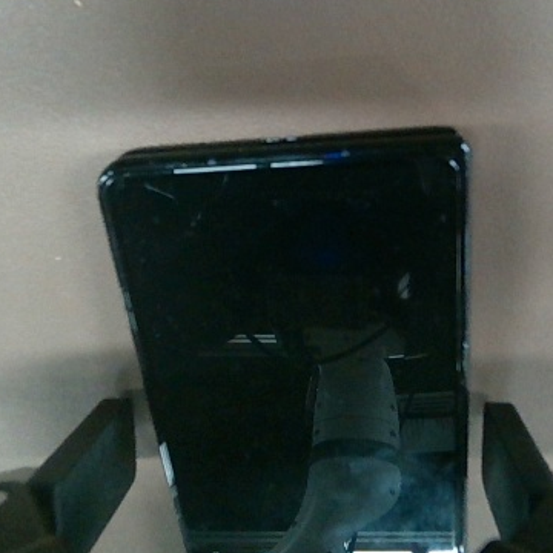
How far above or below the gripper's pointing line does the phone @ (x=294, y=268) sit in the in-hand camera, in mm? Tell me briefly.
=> Just 51 millimetres up.
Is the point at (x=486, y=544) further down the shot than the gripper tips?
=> Yes.
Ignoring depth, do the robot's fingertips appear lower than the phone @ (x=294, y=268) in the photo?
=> Yes.
